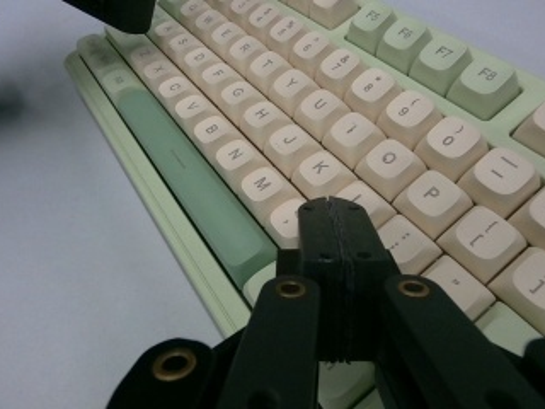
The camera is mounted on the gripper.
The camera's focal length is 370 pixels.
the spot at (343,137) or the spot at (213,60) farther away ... spot at (213,60)
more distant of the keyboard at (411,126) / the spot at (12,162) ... spot at (12,162)
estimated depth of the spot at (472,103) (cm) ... 12.5
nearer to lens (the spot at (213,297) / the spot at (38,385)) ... spot at (213,297)
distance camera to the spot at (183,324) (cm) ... 14.1
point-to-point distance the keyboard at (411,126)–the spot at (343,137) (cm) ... 2.4
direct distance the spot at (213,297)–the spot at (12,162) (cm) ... 17.1
